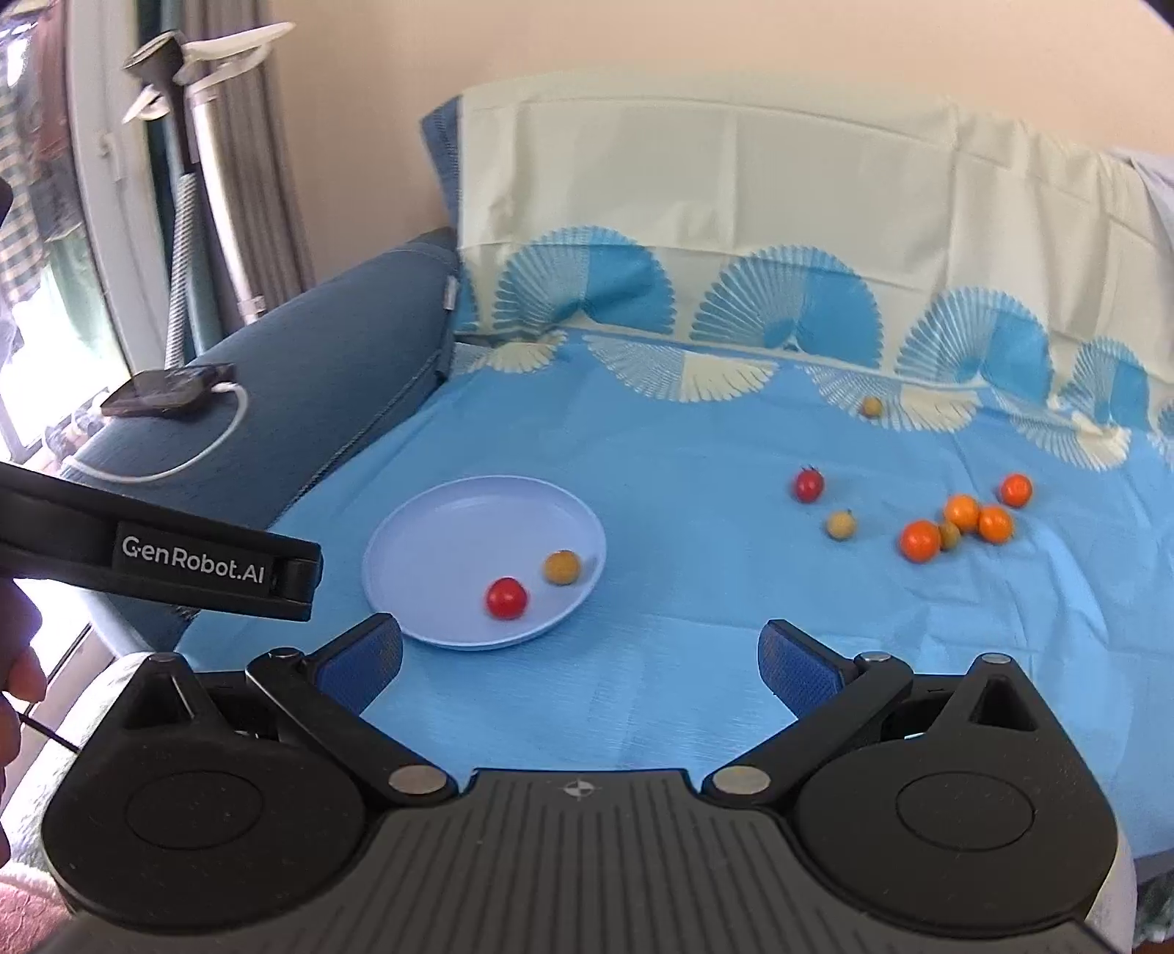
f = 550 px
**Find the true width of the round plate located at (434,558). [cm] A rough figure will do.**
19 cm, roughly.

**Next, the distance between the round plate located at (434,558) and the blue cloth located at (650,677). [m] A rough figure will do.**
Somewhere around 0.20 m.

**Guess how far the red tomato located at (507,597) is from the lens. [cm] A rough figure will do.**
38 cm, roughly.

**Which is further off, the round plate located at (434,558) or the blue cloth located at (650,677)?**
Looks like the round plate.

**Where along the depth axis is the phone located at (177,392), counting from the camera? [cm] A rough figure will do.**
About 37 cm from the camera.

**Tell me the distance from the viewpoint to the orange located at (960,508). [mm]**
Around 422 mm.

